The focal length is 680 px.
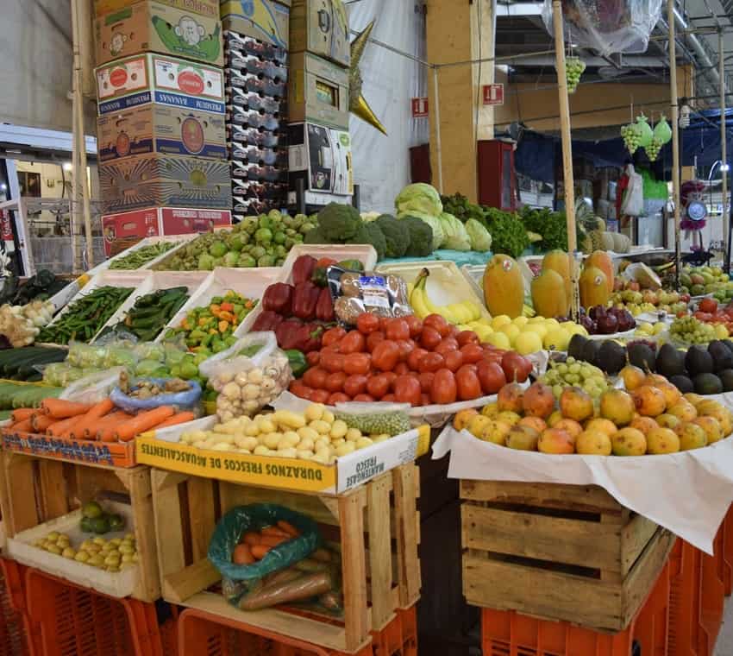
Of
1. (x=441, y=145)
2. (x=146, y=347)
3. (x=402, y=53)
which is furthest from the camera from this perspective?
(x=441, y=145)

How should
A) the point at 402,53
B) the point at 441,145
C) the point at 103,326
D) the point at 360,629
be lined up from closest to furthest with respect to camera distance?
the point at 360,629
the point at 103,326
the point at 402,53
the point at 441,145

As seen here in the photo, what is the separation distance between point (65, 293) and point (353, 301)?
2.38 m

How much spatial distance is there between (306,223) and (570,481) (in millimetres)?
2831

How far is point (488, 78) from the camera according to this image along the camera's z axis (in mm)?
8930

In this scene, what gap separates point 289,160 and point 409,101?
10.6 ft

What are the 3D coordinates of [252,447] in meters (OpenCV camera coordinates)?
(-0.36, 0.38, 2.14)

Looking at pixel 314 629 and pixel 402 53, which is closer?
pixel 314 629

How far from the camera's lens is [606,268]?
5.26 m

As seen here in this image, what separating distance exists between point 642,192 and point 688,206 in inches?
41.7

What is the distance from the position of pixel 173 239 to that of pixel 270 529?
10.1 feet

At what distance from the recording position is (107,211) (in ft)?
17.7

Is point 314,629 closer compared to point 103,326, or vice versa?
point 314,629

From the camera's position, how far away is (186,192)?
5.25 meters

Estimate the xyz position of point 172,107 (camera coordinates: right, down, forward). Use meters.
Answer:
(-1.45, -1.65, 5.05)

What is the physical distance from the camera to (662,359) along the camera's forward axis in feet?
9.29

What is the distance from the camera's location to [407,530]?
2141 mm

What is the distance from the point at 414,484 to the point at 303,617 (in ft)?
1.76

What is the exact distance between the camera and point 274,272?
3721mm

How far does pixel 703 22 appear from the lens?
13852 mm

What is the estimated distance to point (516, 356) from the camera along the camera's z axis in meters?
2.78

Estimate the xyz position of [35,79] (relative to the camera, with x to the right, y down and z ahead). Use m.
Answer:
(-2.60, -1.95, 5.30)

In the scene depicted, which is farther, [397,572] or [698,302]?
[698,302]
